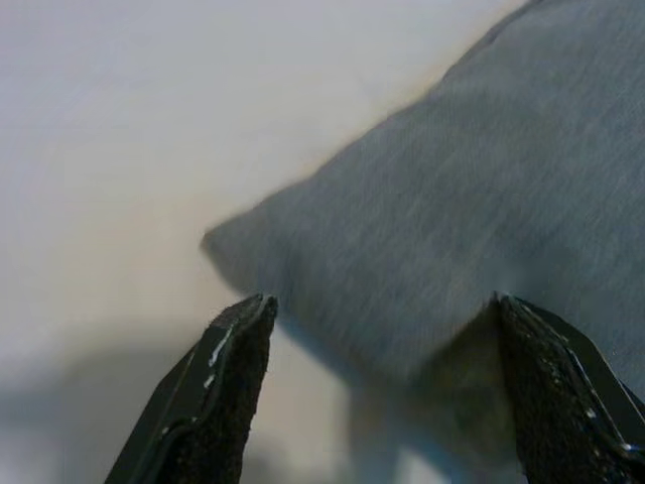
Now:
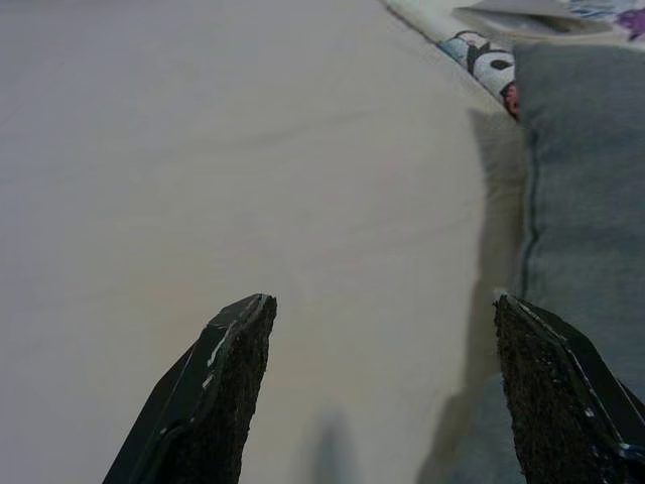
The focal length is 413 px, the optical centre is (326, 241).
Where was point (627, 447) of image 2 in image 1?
on the gripper
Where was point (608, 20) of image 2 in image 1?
out of view
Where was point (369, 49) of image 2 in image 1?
out of view
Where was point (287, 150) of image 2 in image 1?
out of view
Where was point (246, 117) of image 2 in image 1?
out of view
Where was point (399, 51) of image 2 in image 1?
out of view
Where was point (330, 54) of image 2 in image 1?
out of view
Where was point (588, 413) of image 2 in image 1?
on the gripper
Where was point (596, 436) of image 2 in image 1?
on the gripper
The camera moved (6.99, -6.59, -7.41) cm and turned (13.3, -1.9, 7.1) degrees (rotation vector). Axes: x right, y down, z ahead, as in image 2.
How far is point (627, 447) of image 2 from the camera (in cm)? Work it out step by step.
Same point in image 1: it moves with the camera, so can't triangulate
Depth by eye ≈ 6.1 cm
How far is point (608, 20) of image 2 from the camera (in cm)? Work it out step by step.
Same point in image 1: out of view, so can't triangulate
Depth by eye ≈ 55.0 cm
